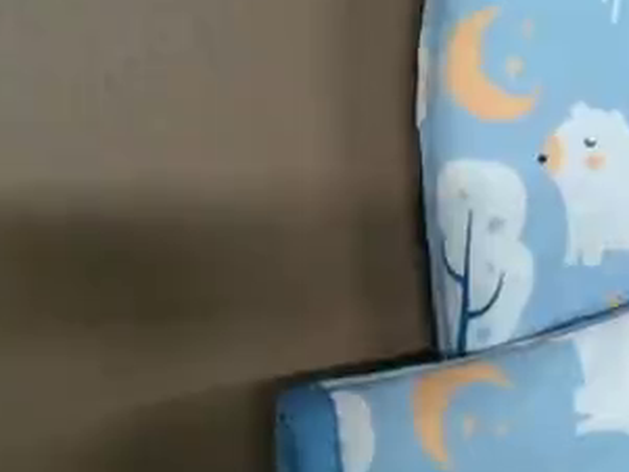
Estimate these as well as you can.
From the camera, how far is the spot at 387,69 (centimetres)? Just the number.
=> 19.4
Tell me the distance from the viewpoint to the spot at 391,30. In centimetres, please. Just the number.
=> 19.3
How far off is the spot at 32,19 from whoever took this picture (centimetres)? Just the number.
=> 17.1
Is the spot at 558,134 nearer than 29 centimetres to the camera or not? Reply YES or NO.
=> YES
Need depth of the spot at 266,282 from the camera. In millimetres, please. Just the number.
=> 190
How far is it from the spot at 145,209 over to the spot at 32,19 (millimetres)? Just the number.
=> 42
